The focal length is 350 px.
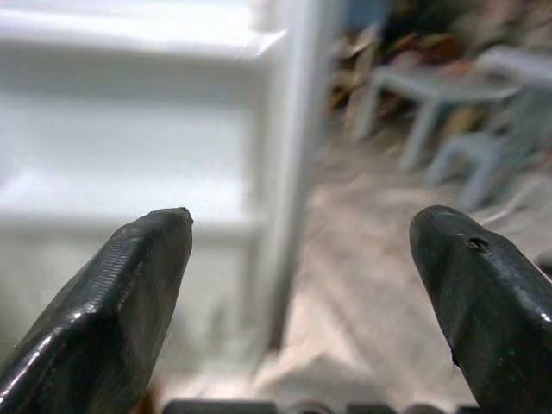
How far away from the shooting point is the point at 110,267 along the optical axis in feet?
0.212

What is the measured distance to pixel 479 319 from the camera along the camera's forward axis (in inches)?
2.78

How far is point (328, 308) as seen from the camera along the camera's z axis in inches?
40.49

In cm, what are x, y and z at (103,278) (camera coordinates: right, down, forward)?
(-3.2, 1.4, 6.3)

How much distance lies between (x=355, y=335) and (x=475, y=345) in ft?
3.202

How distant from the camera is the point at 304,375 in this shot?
876mm

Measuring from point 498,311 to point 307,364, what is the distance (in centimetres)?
92.1

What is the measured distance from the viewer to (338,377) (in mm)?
881

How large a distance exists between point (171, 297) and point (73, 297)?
3.2cm

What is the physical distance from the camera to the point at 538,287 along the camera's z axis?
6.2 cm

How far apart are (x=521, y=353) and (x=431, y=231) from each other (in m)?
0.036

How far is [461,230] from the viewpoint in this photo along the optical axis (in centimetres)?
8.1

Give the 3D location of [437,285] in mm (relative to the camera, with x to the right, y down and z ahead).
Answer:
(39, 20, 87)

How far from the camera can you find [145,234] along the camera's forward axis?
2.96 inches

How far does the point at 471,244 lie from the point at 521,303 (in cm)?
1.6

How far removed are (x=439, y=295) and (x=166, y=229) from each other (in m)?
0.068

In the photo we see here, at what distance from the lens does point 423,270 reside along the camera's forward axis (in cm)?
9.6

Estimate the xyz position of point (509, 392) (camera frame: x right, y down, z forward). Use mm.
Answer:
(42, 35, 64)
